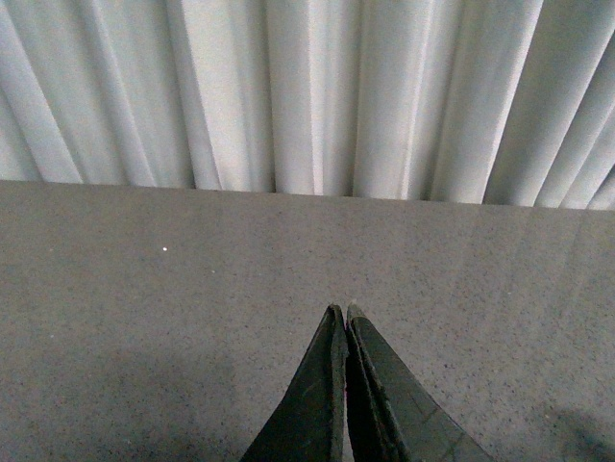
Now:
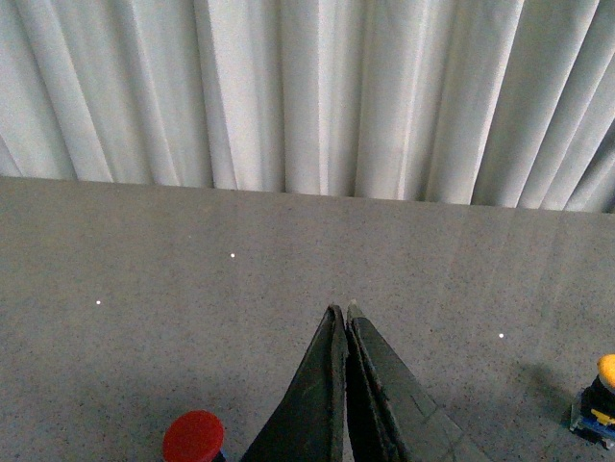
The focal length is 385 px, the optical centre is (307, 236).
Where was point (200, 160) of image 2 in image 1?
[179, 159]
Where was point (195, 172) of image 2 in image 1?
[173, 171]
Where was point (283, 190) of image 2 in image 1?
[273, 189]
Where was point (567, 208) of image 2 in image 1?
[590, 207]
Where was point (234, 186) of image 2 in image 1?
[218, 185]
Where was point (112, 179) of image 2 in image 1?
[82, 180]
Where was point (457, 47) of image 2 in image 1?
[470, 27]
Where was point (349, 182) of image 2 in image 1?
[346, 180]
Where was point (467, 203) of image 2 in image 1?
[479, 202]
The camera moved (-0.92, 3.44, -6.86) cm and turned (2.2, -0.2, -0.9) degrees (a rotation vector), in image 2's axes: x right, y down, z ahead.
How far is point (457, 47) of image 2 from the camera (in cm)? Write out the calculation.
Match in image 1: (470, 27)
Lens distortion: small
Without the rotation = (470, 27) rotated by (-2.2, 0.2, 0.9) degrees = (471, 48)
Parallax in x = 471 − 457 = 14 px
Pixels from centre = 471 − 307 = 164 px
Depth = (focal length × move right − pixels from centre × move ahead) ÷ parallax = (385 × (-0.92) − 164 × (-6.86)) ÷ 14 = (-354.2 − (-1125.04)) ÷ 14 = 770.84 ÷ 14 = 55.1 cm
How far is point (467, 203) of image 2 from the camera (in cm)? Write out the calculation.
Match in image 1: (479, 202)
Lens distortion: small
Without the rotation = (479, 202) rotated by (-2.2, 0.2, 0.9) degrees = (481, 220)
Parallax in y = 220 − 203 = 17 px
Pixels from centre = 220 − 236 = -16 px
Depth = (focal length × move down − pixels from centre × move ahead) ÷ parallax = (385 × 3.44 − (-16) × (-6.86)) ÷ 17 = (1324.4 − 109.76) ÷ 17 = 1214.64 ÷ 17 = 71.4 cm
